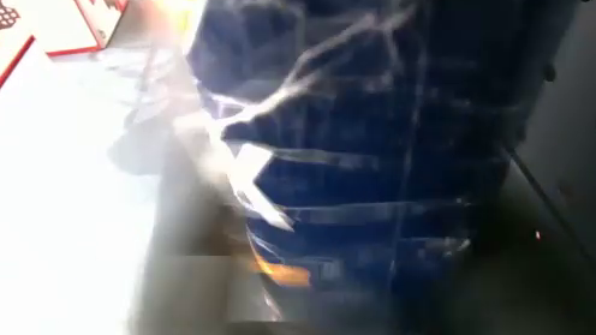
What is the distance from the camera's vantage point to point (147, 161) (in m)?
0.259

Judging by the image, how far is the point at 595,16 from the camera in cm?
9.1

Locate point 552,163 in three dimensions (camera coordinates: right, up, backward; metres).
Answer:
(0.076, 0.001, -0.112)

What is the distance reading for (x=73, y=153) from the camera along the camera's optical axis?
269mm

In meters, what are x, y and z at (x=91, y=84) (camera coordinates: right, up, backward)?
(-0.161, 0.066, -0.317)

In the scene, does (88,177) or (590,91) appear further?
(88,177)

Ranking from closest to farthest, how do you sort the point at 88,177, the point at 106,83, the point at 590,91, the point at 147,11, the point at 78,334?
1. the point at 590,91
2. the point at 78,334
3. the point at 88,177
4. the point at 106,83
5. the point at 147,11

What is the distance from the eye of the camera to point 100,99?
30.6cm

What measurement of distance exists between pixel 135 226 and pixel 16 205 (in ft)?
0.254

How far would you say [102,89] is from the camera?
0.314m

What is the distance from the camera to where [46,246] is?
0.221m

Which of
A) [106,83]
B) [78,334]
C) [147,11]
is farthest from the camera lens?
[147,11]

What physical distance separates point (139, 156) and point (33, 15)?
155 millimetres

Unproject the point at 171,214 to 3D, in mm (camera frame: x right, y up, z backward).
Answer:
(-71, -26, -228)

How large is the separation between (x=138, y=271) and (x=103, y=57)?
0.715 ft

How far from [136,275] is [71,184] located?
8.6cm

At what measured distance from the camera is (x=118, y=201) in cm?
23.9

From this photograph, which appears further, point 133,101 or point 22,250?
point 133,101

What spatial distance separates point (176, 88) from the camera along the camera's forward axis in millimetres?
310

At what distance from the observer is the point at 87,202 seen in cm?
24.0

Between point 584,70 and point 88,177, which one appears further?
point 88,177

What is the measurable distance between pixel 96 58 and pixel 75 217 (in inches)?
6.64

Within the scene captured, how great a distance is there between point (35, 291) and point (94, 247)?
0.031 m
